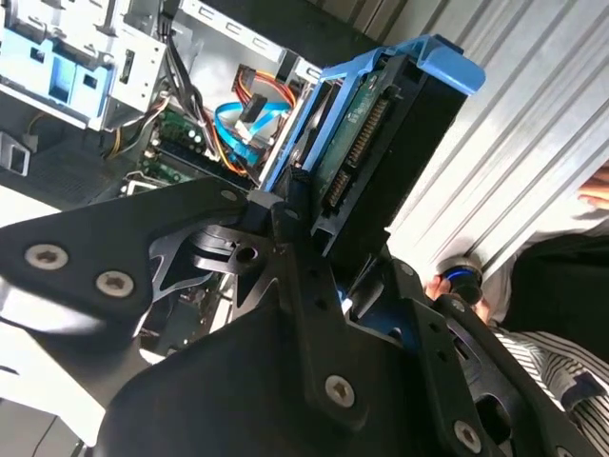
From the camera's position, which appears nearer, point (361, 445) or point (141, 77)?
point (361, 445)

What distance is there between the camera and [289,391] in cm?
6.5

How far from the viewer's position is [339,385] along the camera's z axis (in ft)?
0.217

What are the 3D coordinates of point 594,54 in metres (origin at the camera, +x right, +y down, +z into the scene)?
(0.333, -0.197, 0.426)

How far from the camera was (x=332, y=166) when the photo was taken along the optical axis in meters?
0.132

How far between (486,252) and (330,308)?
1.826ft

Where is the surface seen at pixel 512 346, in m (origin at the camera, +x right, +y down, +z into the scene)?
(0.497, 0.282, 0.886)

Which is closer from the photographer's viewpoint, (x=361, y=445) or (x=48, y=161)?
(x=361, y=445)

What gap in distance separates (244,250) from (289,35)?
223 mm

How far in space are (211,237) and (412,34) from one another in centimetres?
42.1

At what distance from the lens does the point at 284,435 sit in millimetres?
61

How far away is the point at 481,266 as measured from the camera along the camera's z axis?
0.578m

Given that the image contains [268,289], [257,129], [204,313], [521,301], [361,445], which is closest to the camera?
[361,445]

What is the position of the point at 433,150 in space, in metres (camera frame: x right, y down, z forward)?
(0.037, -0.022, 0.108)

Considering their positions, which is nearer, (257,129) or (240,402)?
(240,402)

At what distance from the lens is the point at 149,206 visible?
0.298 ft

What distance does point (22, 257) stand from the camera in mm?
64

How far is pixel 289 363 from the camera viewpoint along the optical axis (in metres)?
0.070

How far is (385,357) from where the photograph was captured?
0.275 feet

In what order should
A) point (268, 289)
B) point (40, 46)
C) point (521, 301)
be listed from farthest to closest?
point (521, 301) > point (40, 46) > point (268, 289)

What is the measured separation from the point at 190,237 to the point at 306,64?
0.757 ft

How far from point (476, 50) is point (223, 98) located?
307mm

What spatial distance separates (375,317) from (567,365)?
0.850m
